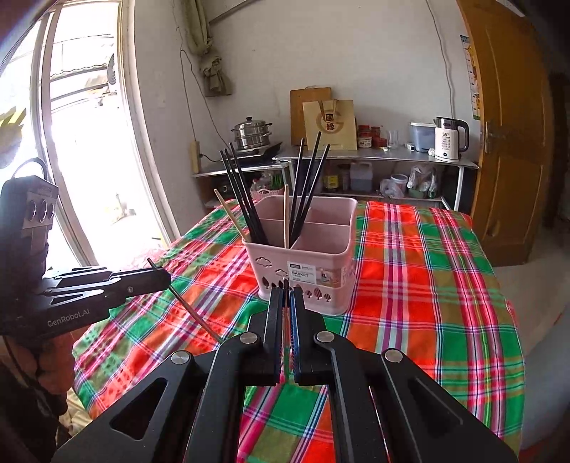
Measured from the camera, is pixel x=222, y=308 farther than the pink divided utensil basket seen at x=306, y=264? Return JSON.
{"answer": true}
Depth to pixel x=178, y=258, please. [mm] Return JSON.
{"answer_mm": 487}
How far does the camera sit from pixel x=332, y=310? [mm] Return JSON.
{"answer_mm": 299}
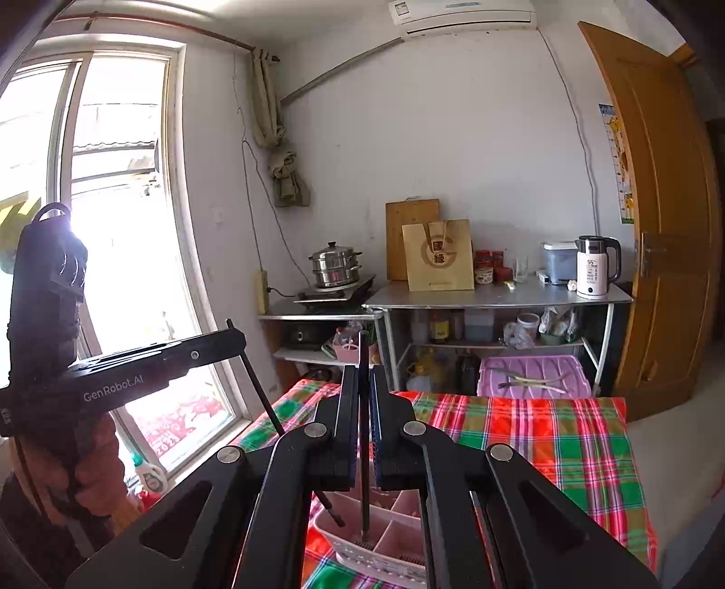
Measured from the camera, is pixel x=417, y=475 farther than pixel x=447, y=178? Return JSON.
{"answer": false}
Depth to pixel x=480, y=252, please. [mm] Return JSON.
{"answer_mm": 1340}
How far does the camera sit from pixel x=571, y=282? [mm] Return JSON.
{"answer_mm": 935}
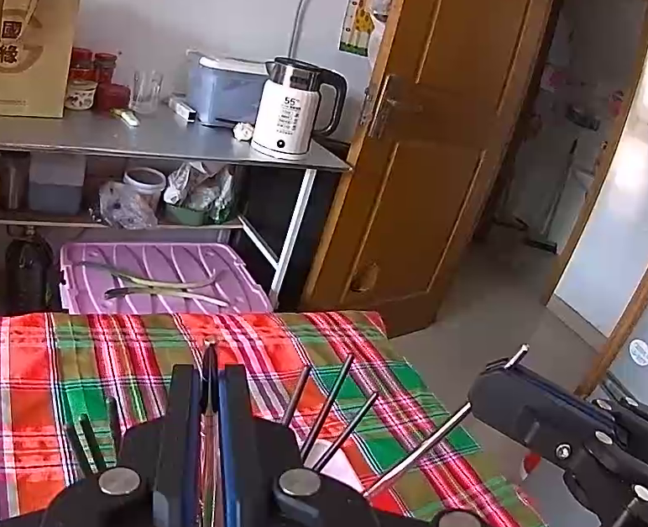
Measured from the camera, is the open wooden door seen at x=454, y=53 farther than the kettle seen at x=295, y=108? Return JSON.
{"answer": true}
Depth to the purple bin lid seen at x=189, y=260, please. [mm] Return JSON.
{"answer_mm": 1469}
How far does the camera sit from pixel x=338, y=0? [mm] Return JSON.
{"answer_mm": 1608}
